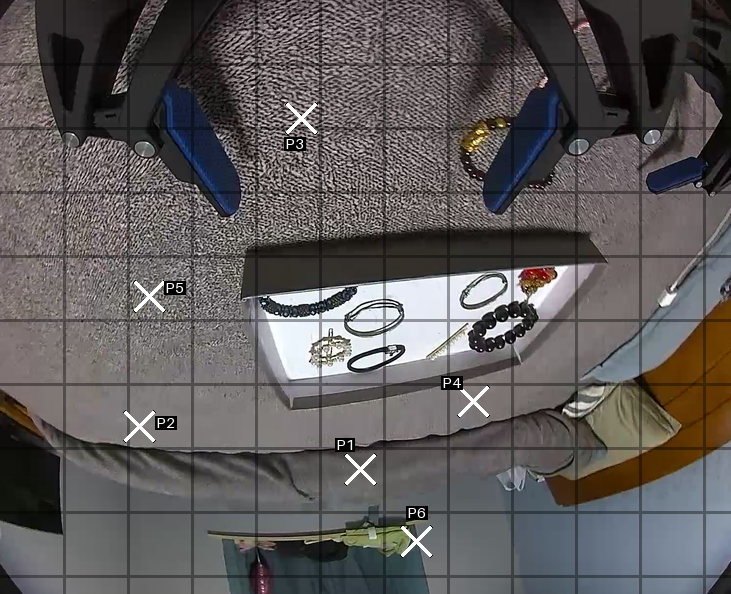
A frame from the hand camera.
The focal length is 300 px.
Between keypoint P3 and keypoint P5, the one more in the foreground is keypoint P3.
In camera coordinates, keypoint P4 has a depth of 56 cm.
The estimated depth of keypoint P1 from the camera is 67 cm.
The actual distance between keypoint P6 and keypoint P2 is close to 218 cm.
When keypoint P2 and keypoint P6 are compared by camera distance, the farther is keypoint P6.
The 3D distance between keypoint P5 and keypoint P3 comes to 16 cm.
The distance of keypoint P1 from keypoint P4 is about 33 cm.
